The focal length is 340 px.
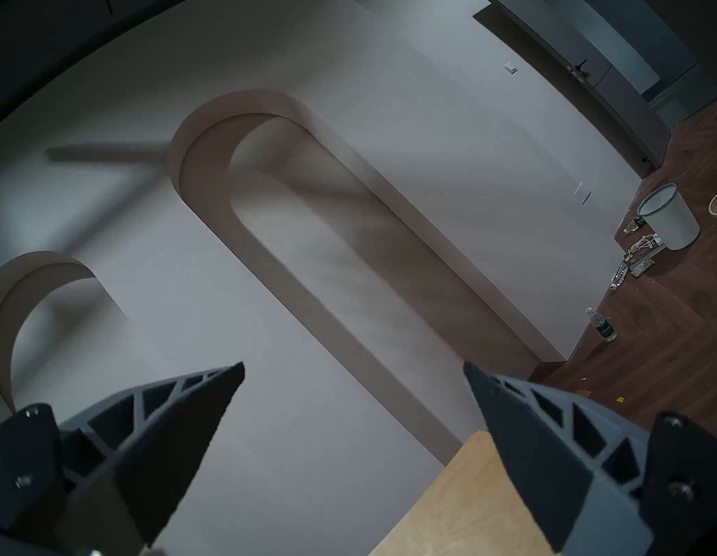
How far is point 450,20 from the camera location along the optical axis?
7.816 ft

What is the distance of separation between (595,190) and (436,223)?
146.4 cm

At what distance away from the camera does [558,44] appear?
2297mm

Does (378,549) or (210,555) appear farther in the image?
(210,555)

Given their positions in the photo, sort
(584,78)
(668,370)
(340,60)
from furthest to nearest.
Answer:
(584,78), (340,60), (668,370)

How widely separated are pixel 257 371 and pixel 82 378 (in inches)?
32.77

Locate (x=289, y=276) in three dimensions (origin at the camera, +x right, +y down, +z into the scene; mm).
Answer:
(-334, -7, 1624)

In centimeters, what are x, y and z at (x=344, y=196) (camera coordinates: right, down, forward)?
(-7.4, -43.3, 179.1)

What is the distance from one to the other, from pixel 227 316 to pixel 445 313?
1062 mm

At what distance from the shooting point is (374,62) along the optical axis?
72.42 inches

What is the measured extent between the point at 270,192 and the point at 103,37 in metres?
1.387

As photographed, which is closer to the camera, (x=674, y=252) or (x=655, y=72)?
(x=674, y=252)

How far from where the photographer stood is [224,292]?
1357mm

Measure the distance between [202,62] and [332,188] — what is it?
0.971 meters

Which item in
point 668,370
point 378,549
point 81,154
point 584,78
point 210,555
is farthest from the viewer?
point 584,78

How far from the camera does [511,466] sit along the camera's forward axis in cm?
8.3

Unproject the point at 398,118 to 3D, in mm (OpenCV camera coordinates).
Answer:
(219, -859, 1761)

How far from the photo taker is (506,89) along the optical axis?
228.8cm

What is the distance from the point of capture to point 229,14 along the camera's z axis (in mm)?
1748

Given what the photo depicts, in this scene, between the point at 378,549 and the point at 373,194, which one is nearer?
the point at 378,549

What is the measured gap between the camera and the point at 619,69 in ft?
11.270

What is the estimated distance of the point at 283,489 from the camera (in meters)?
1.370

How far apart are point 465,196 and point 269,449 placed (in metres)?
1.479
